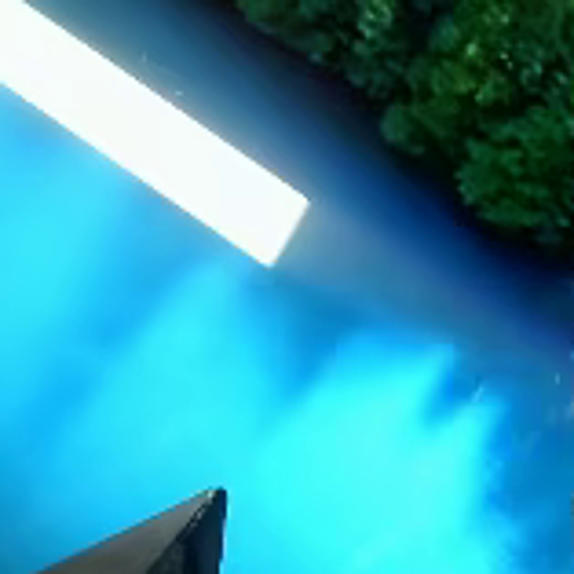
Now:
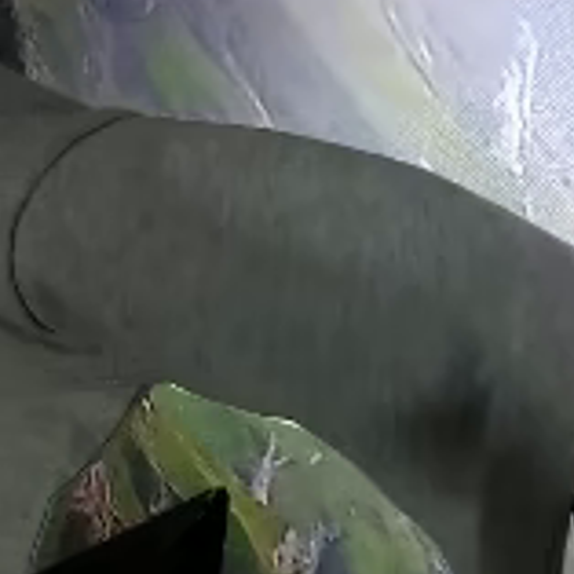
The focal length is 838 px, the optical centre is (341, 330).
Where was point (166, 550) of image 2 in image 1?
on the gripper
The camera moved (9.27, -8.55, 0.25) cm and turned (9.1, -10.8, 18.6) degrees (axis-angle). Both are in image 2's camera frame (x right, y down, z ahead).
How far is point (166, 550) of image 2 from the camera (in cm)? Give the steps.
In image 1: it moves with the camera, so can't triangulate
Estimated depth: about 15.7 cm
